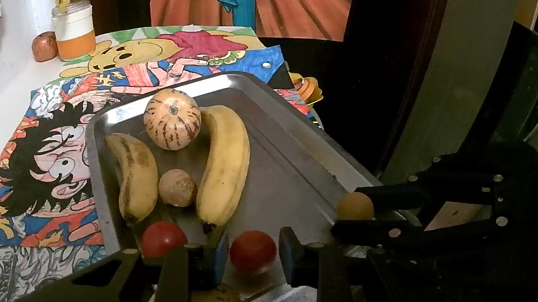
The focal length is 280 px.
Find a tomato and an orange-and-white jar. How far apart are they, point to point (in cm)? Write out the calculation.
Tomato: pixel (254, 249), depth ≈ 14.6 cm
Orange-and-white jar: pixel (73, 25), depth ≈ 38.2 cm
Gap in the image plane ≈ 43.2 cm
Depth gap = 38.2 − 14.6 = 23.6 cm
Distance = √(gap in the image plane² + depth gap²) = √(43.2² + 23.6²) = 49.2 cm
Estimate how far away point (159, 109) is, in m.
0.22
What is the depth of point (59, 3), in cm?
31.0
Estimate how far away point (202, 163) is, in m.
0.24
